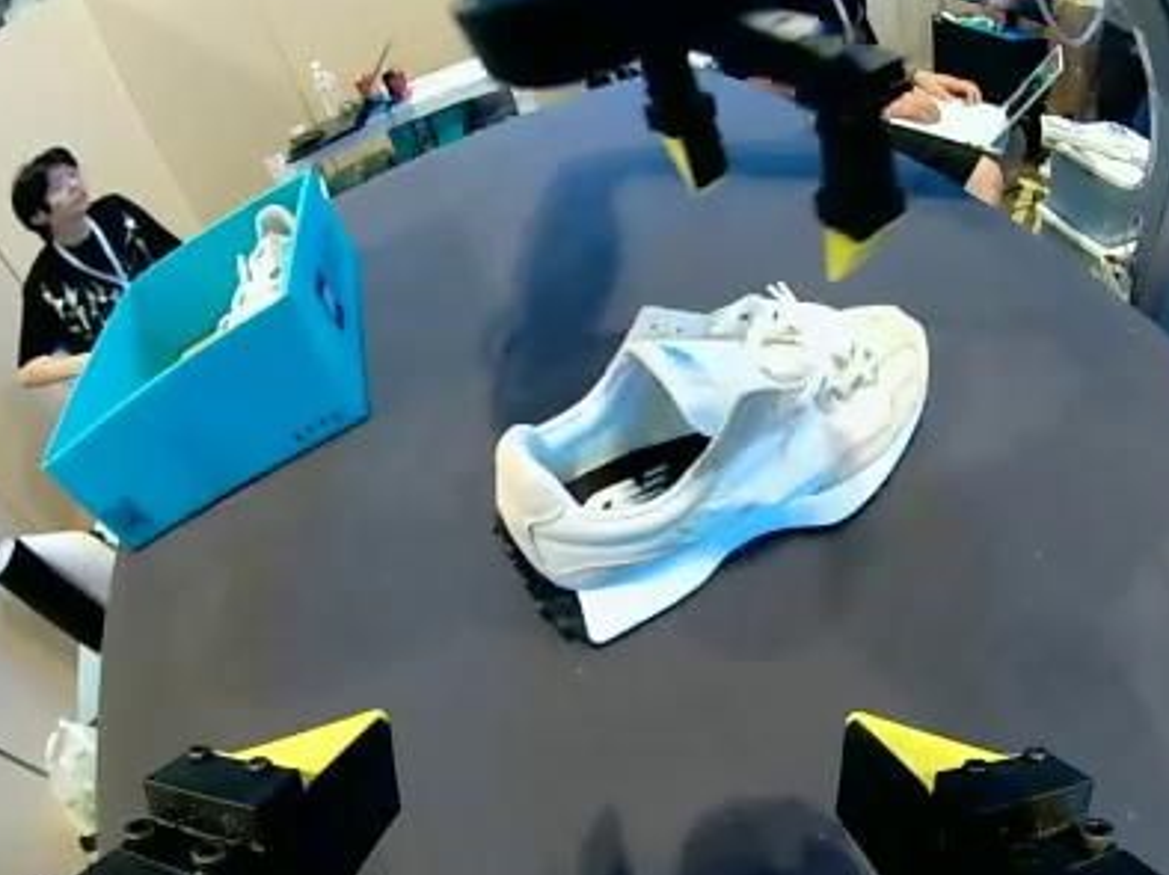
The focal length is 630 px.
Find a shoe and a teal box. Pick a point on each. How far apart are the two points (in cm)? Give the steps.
Shoe: at (752, 419), depth ≈ 28.9 cm
Teal box: at (164, 428), depth ≈ 42.3 cm
Gap in the image plane ≈ 44.4 cm
Depth gap = 42.3 − 28.9 = 13.4 cm
Straight-line distance = √(gap in the image plane² + depth gap²) = √(44.4² + 13.4²) = 46.4 cm
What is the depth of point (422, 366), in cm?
53.9
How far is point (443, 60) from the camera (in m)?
1.857
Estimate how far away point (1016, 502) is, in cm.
33.2
